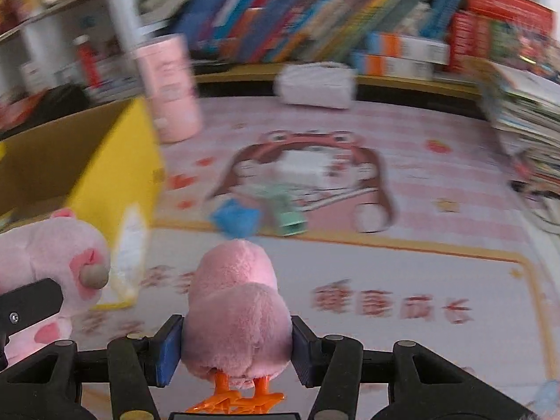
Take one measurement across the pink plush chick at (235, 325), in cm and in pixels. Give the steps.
Real size ≈ 3.9 cm
Opposite edges: (184, 325), (291, 327)
Size in pixels = sqrt((291 - 184)^2 + (327 - 325)^2) = 107 px
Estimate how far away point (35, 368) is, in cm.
7.2
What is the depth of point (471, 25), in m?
0.404
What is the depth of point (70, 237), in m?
0.171
